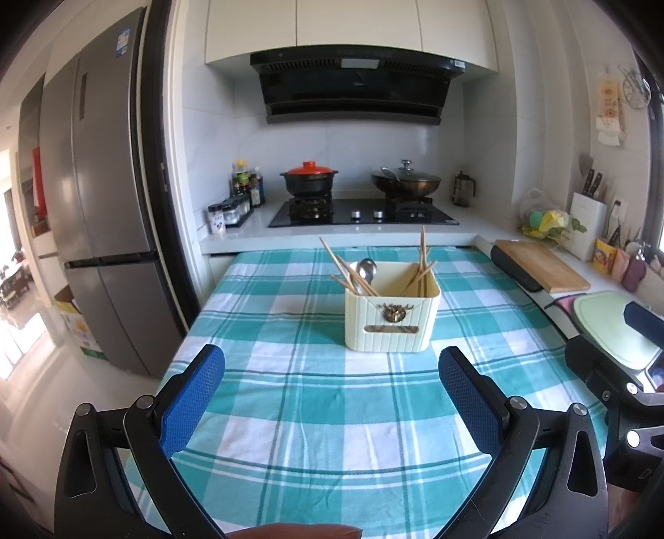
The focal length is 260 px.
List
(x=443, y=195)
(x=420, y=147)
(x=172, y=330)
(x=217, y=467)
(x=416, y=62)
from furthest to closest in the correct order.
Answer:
(x=443, y=195)
(x=420, y=147)
(x=172, y=330)
(x=416, y=62)
(x=217, y=467)

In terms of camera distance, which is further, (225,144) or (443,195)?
(443,195)

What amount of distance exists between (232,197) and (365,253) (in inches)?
25.48

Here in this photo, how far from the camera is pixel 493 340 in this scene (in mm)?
450

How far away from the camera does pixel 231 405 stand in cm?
35.3

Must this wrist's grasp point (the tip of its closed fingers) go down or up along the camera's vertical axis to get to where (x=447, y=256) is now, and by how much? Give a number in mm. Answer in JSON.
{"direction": "up", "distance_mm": 95}

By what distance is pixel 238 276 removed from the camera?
2.390 ft

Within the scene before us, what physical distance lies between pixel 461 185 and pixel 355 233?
77.6cm

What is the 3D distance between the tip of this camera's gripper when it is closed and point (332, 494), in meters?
0.26

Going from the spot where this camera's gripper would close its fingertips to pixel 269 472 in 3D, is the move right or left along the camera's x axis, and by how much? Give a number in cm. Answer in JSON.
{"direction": "left", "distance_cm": 8.0}

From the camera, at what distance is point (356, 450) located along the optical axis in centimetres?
28.8

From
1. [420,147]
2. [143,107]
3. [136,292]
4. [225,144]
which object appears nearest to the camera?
[143,107]

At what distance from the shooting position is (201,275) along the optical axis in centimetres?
86.3

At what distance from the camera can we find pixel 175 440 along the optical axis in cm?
6.1

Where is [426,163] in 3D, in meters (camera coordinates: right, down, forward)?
(0.533, -0.613, 1.251)

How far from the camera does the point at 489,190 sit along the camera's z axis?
3.340 ft

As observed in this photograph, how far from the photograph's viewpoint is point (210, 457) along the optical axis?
0.27 m

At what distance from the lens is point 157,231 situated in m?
0.75

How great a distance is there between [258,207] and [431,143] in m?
0.99

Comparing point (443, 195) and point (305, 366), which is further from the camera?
point (443, 195)

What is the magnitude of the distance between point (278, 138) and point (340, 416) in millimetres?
1291

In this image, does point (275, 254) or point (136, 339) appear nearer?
point (275, 254)

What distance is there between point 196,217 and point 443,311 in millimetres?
843

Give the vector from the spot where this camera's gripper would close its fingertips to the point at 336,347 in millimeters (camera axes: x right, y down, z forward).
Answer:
(12, 103, 343)

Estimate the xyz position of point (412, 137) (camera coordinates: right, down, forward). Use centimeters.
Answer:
(44.4, -73.6, 119.0)

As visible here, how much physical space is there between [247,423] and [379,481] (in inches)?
8.21

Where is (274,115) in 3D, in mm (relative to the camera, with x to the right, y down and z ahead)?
(-268, -772, 1056)
